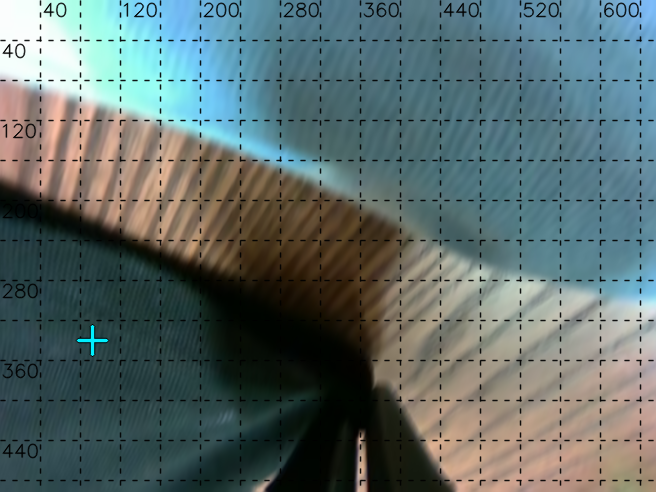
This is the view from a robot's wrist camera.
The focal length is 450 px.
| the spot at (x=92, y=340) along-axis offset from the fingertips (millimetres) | 8 |
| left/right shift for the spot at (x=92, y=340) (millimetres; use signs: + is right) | -59 |
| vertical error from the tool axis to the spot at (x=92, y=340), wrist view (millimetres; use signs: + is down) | -11 |
